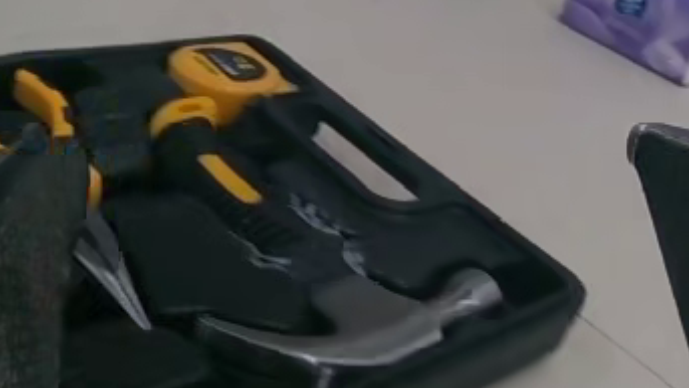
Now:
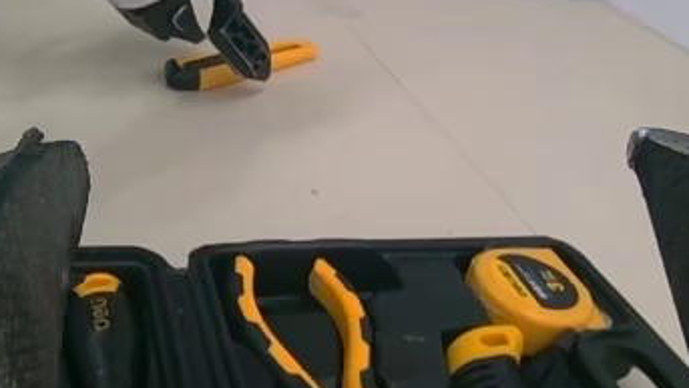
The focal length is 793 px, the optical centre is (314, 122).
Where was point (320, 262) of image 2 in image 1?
[20, 71]
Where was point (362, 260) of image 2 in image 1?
[63, 65]
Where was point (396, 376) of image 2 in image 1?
[100, 146]
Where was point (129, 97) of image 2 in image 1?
out of view
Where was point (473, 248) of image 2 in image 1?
[170, 47]
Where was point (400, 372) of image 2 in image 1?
[103, 142]
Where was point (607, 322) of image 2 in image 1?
[292, 87]
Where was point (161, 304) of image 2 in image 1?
out of view
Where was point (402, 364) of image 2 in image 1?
[105, 136]
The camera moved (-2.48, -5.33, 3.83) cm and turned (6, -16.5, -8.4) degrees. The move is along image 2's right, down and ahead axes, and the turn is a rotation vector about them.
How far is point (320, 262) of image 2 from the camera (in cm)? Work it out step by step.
In image 1: (20, 71)
Lens distortion: small
Without the rotation = (20, 71) rotated by (-6, 16.5, 8.4) degrees = (265, 131)
Disparity in y = 131 − 262 = -131 px
Pixels from centre = 131 − 122 = 9 px
Depth = (focal length × move down − pixels from centre × move ahead) ÷ disparity = (793 × (-5.33) − 9 × 3.83) ÷ (-131) = (-4226.69 − 34.47) ÷ (-131) = -4261.16 ÷ (-131) = 32.5 cm
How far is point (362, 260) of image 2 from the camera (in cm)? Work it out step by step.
In image 1: (63, 65)
Lens distortion: small
Without the rotation = (63, 65) rotated by (-6, 16.5, 8.4) degrees = (304, 131)
Disparity in y = 131 − 260 = -129 px
Pixels from centre = 131 − 122 = 9 px
Depth = (focal length × move down − pixels from centre × move ahead) ÷ disparity = (793 × (-5.33) − 9 × 3.83) ÷ (-129) = (-4226.69 − 34.47) ÷ (-129) = -4261.16 ÷ (-129) = 33.0 cm
